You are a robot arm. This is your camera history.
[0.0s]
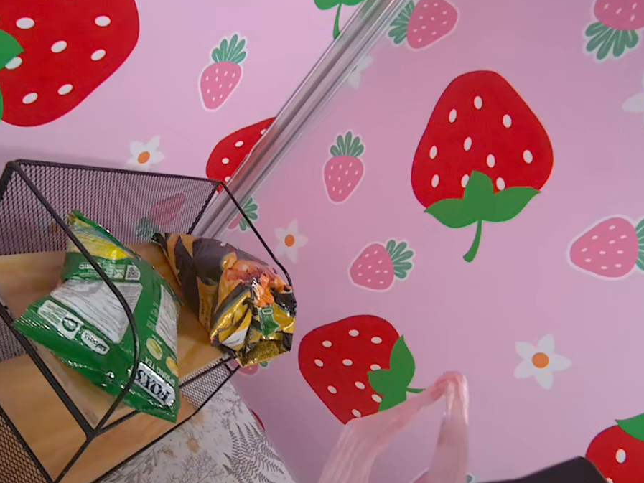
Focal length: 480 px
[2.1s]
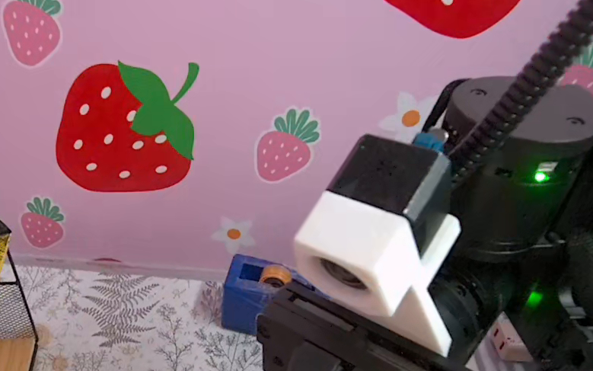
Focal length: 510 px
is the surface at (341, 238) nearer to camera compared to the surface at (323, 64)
Yes.
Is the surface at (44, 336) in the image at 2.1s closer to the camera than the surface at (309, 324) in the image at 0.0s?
Yes.
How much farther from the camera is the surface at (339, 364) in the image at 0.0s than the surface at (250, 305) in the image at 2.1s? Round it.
16 centimetres.
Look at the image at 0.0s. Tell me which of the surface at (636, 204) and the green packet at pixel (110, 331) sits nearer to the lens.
The green packet at pixel (110, 331).
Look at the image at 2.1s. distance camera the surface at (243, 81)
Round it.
59 centimetres.
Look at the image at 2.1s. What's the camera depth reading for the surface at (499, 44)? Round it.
59 centimetres.
